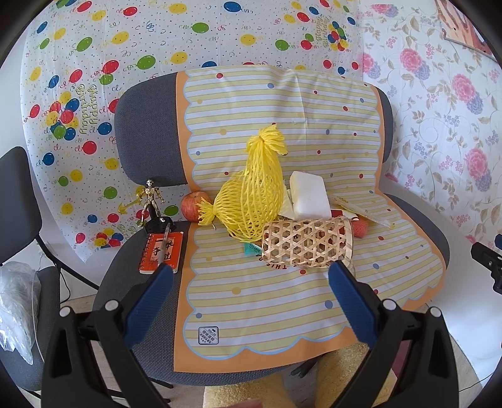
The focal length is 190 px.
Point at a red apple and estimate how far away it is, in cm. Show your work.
Pixel: (194, 206)
Opposite edges: (185, 218), (201, 191)
Span in pixels = √((201 − 185)² + (218 − 191)²) = 31 px
Actual span ≈ 7.3 cm
Distance = focal length × actual span ÷ span in pixels = 190 × 7.3 ÷ 31 = 44.7 cm
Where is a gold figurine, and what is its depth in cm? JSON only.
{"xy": [152, 201], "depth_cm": 40.2}
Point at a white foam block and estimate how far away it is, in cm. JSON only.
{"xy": [309, 196], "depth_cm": 35.6}
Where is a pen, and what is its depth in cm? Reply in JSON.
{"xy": [162, 251], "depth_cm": 34.2}
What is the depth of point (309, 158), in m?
0.454
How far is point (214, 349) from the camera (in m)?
0.211
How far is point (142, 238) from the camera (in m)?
0.387
